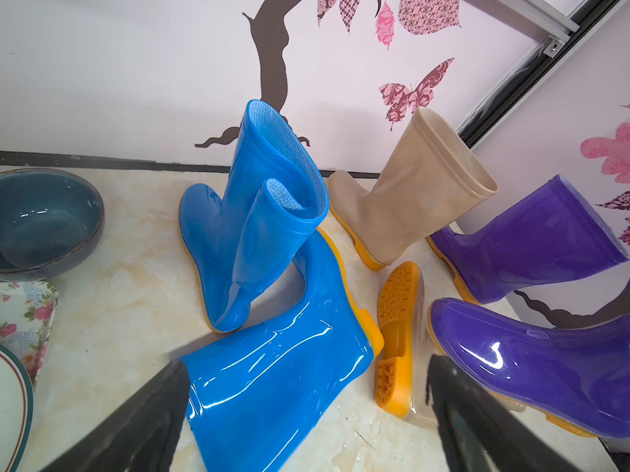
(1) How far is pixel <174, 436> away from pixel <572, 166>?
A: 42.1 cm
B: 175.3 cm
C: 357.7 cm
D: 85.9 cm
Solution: D: 85.9 cm
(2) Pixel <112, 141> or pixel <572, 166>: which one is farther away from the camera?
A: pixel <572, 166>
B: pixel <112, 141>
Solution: A: pixel <572, 166>
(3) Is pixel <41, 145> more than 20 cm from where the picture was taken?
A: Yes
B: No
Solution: A: Yes
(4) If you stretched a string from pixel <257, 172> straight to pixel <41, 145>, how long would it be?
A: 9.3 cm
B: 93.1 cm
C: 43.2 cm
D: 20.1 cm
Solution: C: 43.2 cm
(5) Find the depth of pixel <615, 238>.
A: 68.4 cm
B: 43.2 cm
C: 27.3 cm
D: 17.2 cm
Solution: B: 43.2 cm
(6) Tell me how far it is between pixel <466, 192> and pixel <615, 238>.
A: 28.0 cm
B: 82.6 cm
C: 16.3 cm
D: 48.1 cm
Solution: A: 28.0 cm
